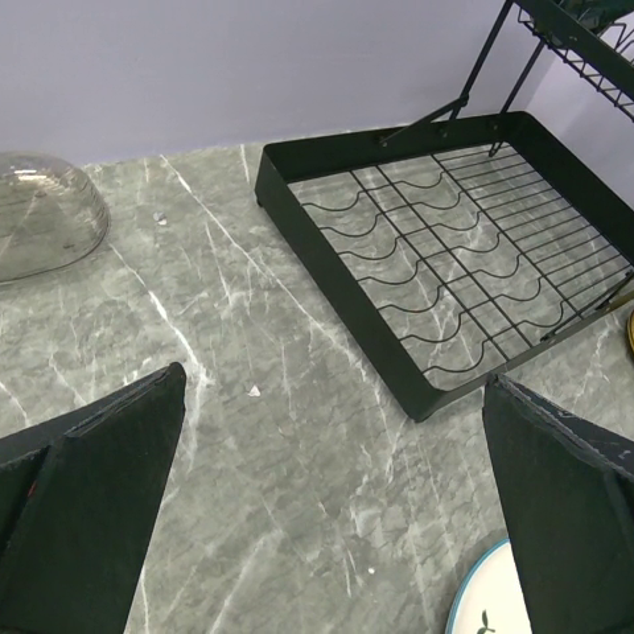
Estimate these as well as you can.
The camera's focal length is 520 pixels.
Is the straight-line separation between the rack @ x=458, y=241 and the gripper's fingertips more than 30 centimetres?
yes
would the rack @ x=458, y=241 travel farther from the camera or closer to it on its way to the pale white plate @ x=489, y=604?
closer
Answer left or right: which side of the hand is the pale white plate @ x=489, y=604 on in the photo?
right
Up or down in the image: which way must the pale white plate @ x=489, y=604 move to reach the rack @ x=458, y=241?
up
